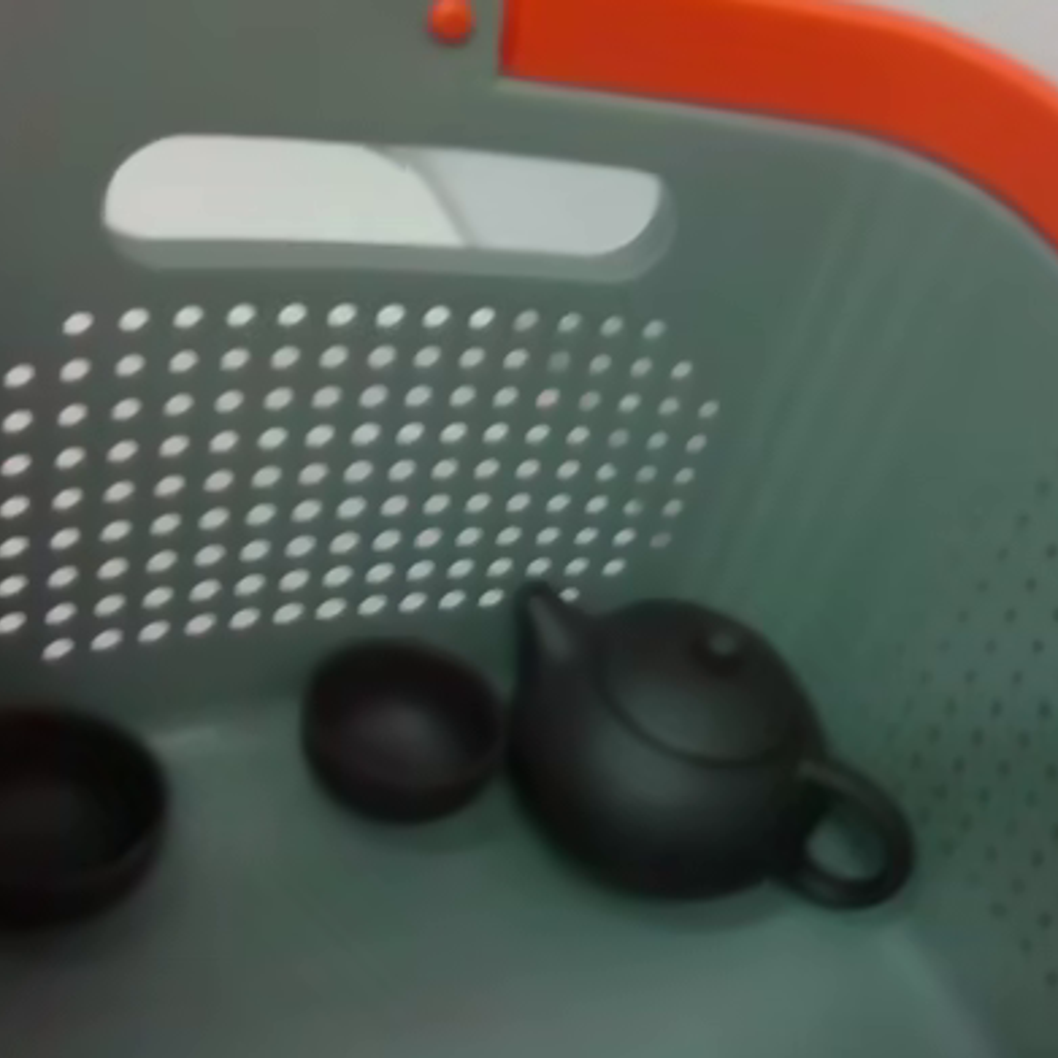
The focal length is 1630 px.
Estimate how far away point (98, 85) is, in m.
0.275
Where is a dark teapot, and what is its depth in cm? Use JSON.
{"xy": [672, 764], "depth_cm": 38.9}
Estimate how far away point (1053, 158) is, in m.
0.358
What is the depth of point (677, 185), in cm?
35.5
